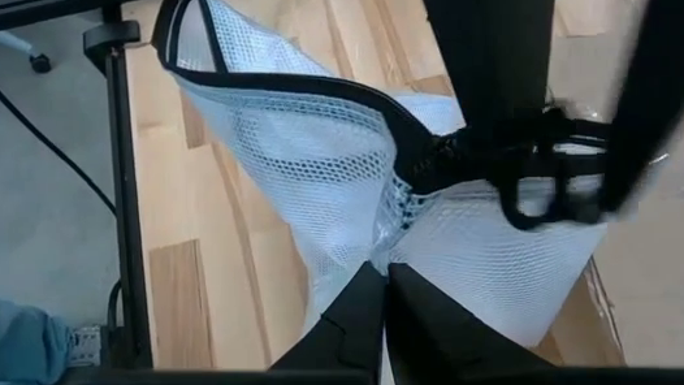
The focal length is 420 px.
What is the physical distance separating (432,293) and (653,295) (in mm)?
208

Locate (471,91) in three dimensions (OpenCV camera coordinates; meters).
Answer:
(0.024, -0.019, 0.080)

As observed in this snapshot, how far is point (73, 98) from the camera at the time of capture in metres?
1.484

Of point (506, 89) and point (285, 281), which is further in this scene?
point (285, 281)

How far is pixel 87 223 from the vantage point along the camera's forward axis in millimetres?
1311

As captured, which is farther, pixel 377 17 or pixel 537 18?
pixel 377 17

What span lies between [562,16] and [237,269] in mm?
418

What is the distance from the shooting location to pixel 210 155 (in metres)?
0.405

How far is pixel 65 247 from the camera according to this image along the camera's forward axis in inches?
50.53

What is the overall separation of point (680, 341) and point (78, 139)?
1.627 metres

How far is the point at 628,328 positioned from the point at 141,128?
1.404 ft

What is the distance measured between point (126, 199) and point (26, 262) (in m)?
1.182

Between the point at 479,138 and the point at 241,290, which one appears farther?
the point at 241,290

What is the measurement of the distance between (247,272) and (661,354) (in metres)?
0.288

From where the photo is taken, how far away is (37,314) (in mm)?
1043

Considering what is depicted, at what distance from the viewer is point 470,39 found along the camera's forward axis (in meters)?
0.075

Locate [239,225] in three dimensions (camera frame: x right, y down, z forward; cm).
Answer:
(-9.1, 3.0, 37.6)

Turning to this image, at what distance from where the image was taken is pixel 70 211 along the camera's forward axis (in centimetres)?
133.1

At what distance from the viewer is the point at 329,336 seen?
0.213 ft

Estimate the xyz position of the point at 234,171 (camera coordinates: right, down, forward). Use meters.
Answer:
(-0.101, -0.020, 0.397)

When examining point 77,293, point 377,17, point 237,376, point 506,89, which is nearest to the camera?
point 237,376

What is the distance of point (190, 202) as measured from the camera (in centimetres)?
38.8

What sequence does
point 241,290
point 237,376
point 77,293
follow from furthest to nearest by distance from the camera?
point 77,293
point 241,290
point 237,376
